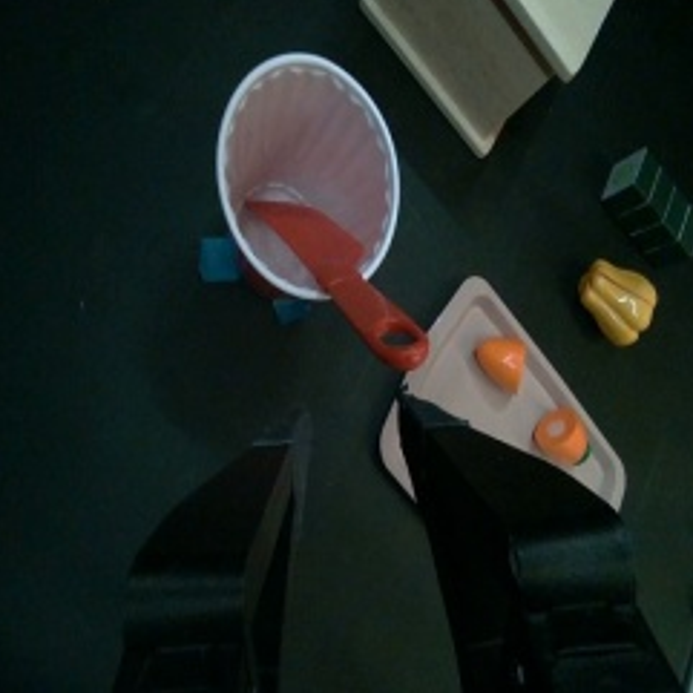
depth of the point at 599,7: 12.7 inches
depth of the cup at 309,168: 12.4 inches
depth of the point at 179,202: 12.9 inches
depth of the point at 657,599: 17.4 inches
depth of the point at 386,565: 13.7 inches
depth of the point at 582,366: 17.0 inches
